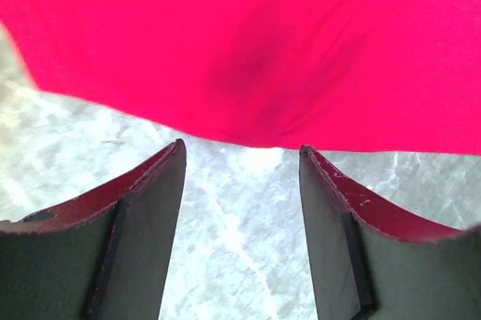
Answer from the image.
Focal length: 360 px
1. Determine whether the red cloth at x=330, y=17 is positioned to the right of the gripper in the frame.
Yes.
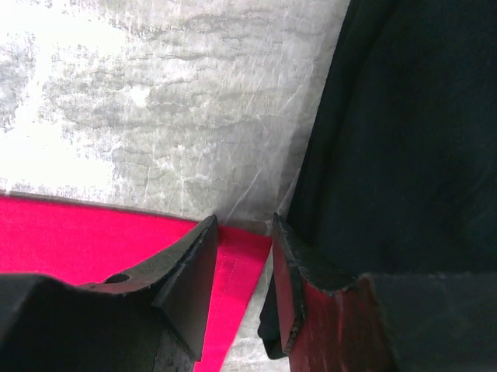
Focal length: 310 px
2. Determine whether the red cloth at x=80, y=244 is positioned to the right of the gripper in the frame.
No.
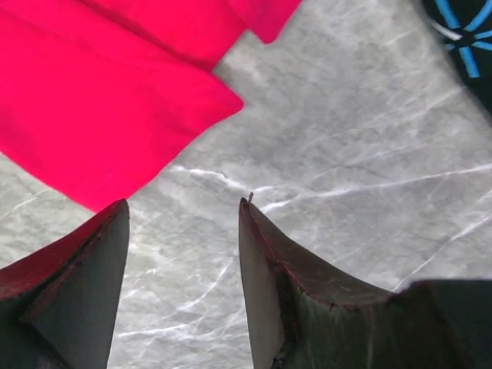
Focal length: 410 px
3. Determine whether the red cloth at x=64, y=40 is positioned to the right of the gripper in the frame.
No.
